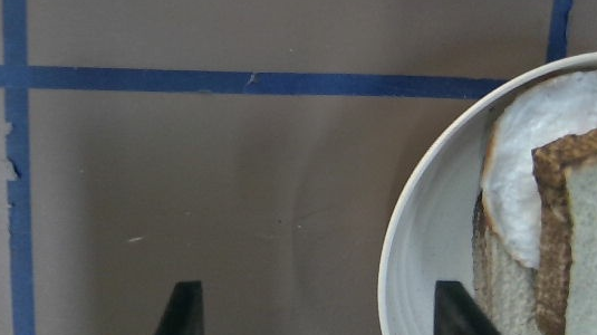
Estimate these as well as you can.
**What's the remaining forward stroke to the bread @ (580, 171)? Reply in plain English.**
The remaining forward travel before the fingers are even with the bread @ (580, 171) is 3.4 cm.

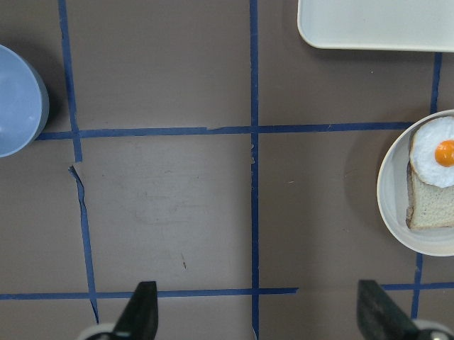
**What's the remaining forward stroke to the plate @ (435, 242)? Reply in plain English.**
The remaining forward travel before the fingers are even with the plate @ (435, 242) is 30.1 cm.

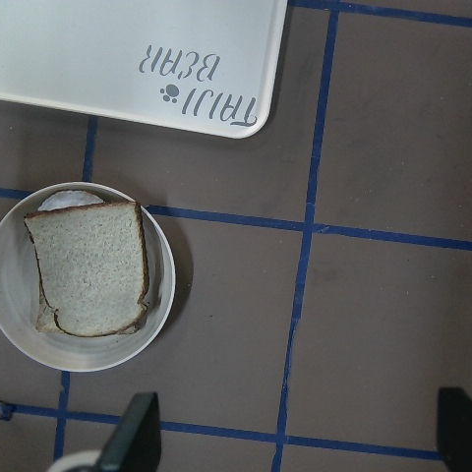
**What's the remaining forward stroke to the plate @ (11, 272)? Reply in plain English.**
The remaining forward travel before the fingers are even with the plate @ (11, 272) is 33.4 cm.

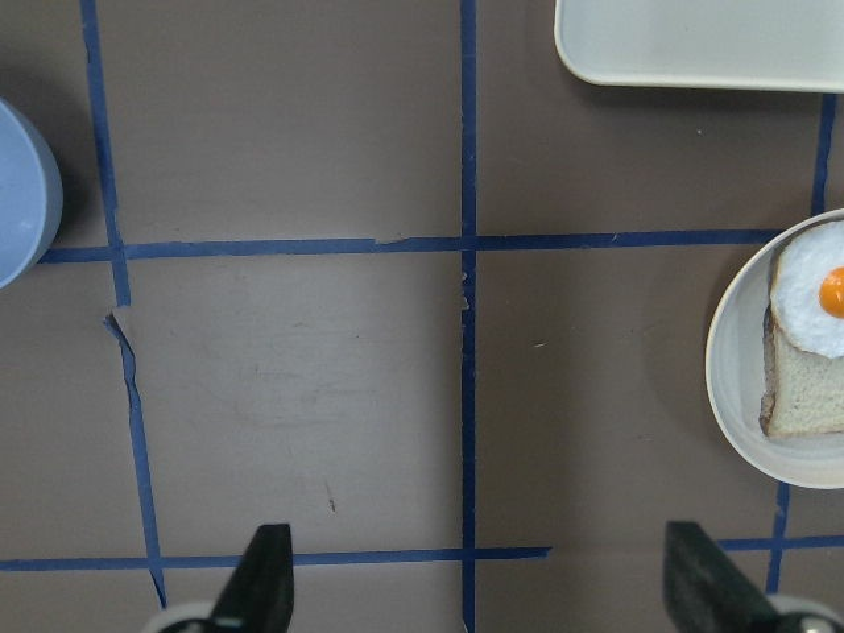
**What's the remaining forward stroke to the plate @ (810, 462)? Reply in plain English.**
The remaining forward travel before the fingers are even with the plate @ (810, 462) is 28.4 cm.

